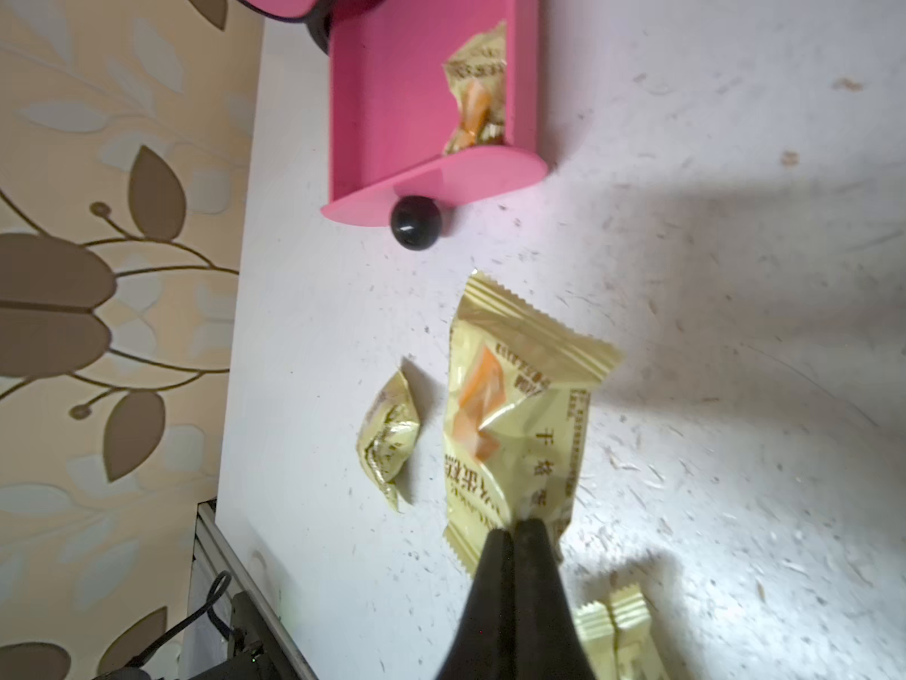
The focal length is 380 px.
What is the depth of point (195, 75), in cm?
53.0
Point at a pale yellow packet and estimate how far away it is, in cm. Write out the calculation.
Position in the image: (525, 369)
Edges: (445, 413), (582, 455)
Size in the image = √((582 − 445)² + (455 − 413)²) = 143 px
True size ≈ 3.7 cm
Distance = focal length × true size / size in the image = 380 × 3.7 / 143 = 9.8 cm
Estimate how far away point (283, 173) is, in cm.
42.4
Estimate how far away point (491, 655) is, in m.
0.062
